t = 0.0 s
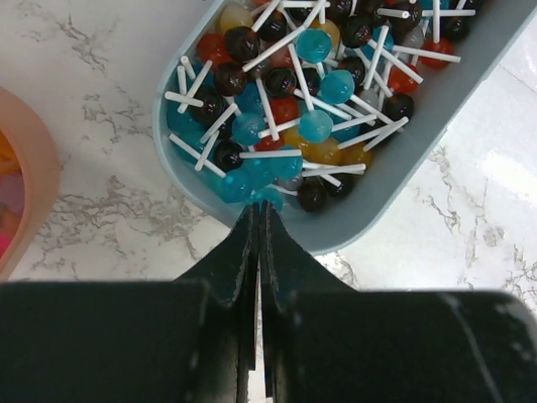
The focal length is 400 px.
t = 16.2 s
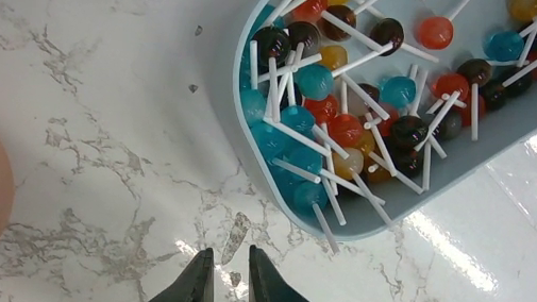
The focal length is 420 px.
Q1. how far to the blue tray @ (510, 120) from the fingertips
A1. roughly 0.148 m

